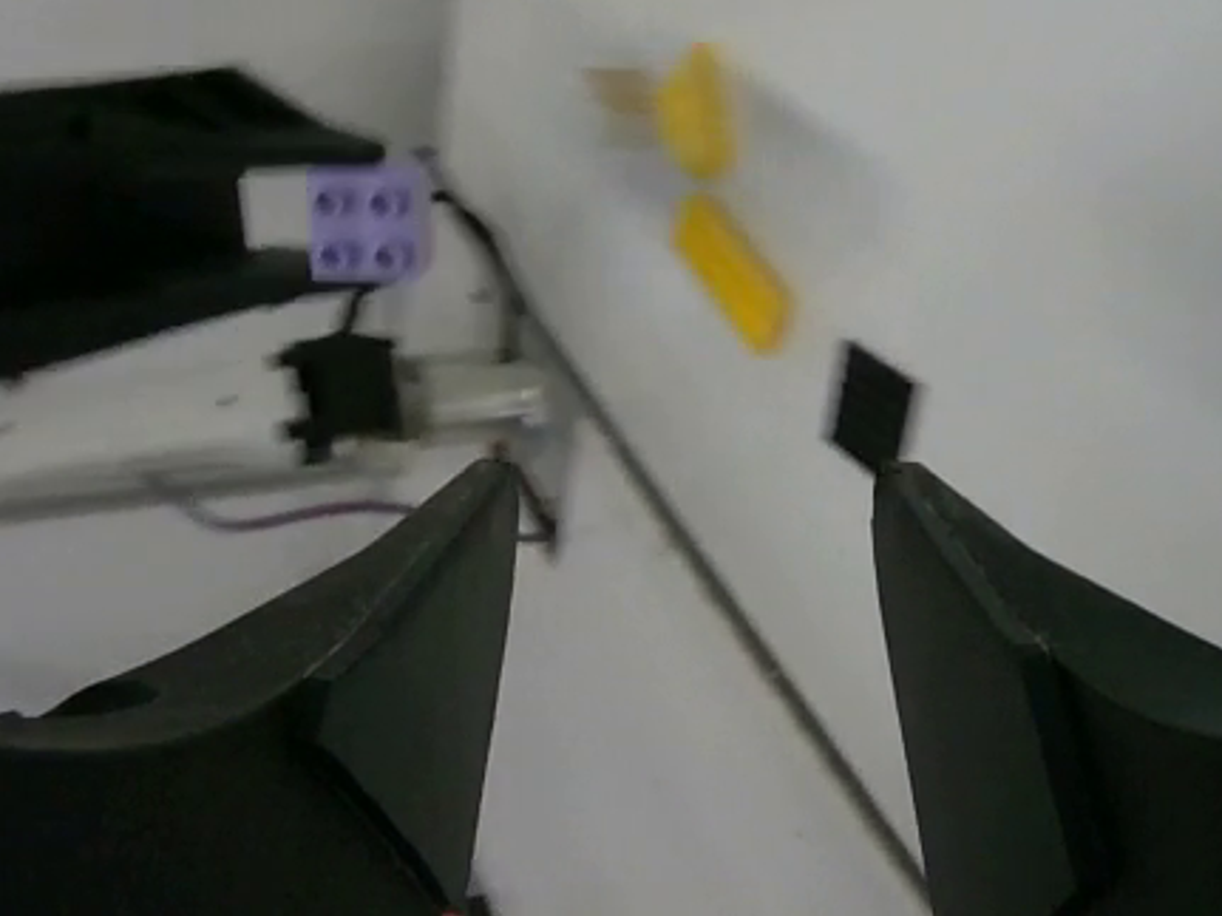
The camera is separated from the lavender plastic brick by 317 mm.
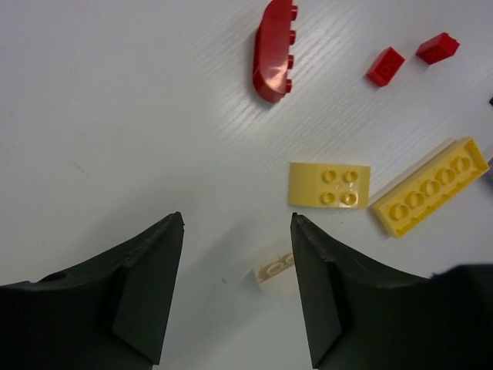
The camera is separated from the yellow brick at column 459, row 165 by 240 mm.
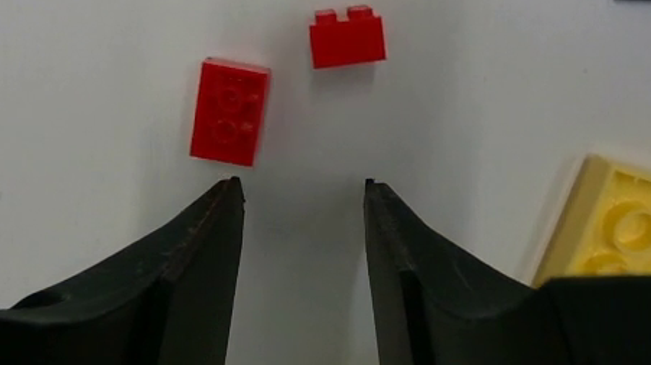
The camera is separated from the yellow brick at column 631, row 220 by 146 mm.
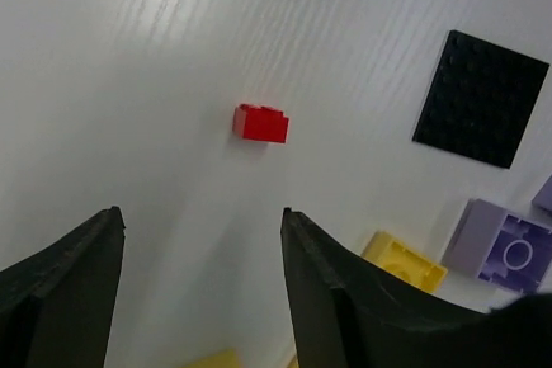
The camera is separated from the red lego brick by 178 mm.
